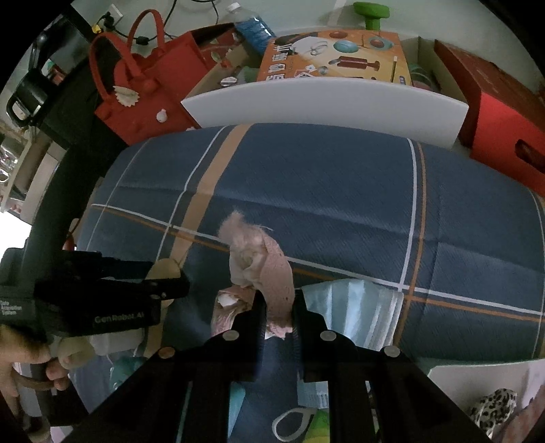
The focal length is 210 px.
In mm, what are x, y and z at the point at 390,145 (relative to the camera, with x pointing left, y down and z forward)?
(-115, -95, 173)

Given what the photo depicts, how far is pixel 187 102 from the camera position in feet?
0.86

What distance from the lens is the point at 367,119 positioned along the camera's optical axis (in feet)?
0.67

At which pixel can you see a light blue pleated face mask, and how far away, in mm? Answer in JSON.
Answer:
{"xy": [358, 307], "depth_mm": 121}

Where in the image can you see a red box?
[504, 136]

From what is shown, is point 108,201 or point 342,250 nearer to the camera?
point 342,250

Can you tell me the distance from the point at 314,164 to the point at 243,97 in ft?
0.50

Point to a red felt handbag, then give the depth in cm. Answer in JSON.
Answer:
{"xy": [143, 89], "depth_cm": 24.3}

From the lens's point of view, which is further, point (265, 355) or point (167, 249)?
point (167, 249)

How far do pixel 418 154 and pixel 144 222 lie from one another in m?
0.33

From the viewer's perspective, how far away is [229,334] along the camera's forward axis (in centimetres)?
8.0

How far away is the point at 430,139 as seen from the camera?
7.31 inches

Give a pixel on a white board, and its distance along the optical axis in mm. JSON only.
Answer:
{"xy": [324, 102], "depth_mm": 206}

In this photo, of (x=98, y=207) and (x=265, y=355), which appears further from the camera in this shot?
(x=98, y=207)

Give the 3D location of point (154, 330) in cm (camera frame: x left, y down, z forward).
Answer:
(13.1, 9.7, 18.4)

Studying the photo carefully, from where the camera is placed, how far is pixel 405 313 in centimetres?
12.6

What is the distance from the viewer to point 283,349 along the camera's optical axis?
0.14 metres

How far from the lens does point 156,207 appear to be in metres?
0.23

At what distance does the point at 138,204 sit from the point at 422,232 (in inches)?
13.32

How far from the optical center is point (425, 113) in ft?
0.53

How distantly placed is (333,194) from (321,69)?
0.686ft
